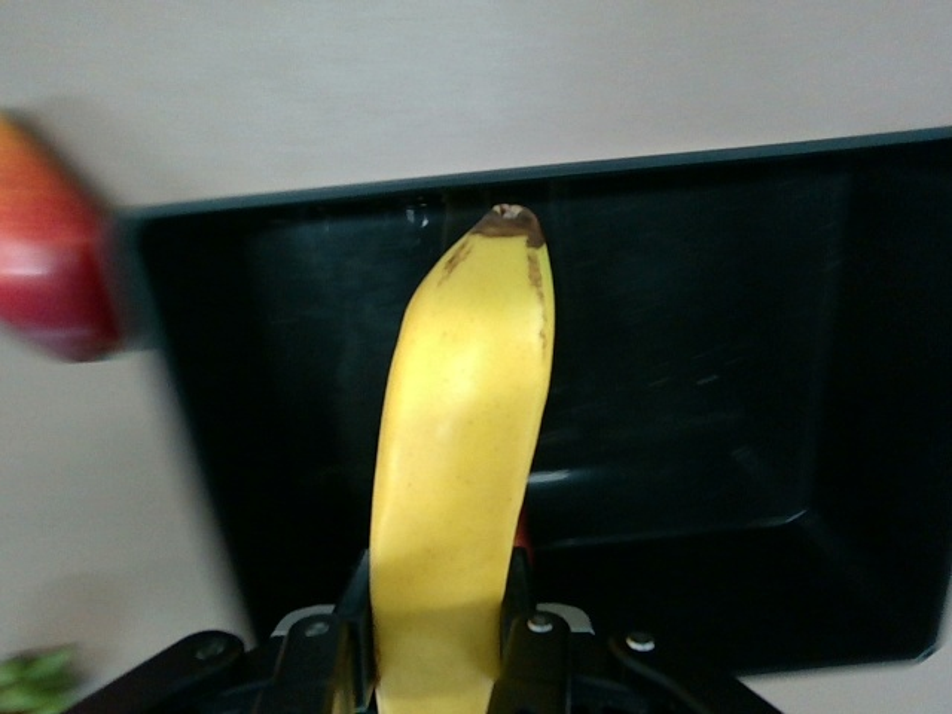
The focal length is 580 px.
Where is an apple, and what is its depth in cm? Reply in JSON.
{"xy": [54, 226], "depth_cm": 24.2}
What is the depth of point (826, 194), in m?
0.292
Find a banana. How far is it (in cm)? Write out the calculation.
Pixel: (470, 368)
Edge pixels: (379, 447), (527, 473)
Apparent span = √((527 − 379)² + (473 − 447)²) = 150 px
True span ≈ 3.3 cm
Distance = focal length × true span / apparent span = 580 × 3.3 / 150 = 12.8 cm
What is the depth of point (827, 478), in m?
0.341
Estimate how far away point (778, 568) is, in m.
0.337
